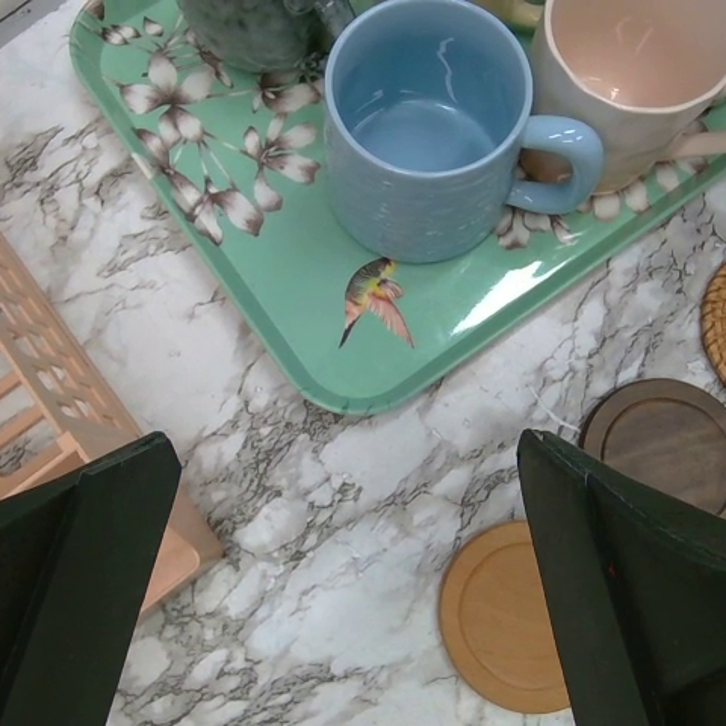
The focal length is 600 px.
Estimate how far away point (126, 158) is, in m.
0.350
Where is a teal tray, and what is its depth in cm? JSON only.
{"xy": [226, 142], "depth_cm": 34.6}
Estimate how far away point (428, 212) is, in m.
0.272
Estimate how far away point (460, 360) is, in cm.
30.4
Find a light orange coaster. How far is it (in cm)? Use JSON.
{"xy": [495, 620], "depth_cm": 29.0}
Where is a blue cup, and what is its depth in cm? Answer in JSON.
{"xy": [431, 124], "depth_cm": 33.4}
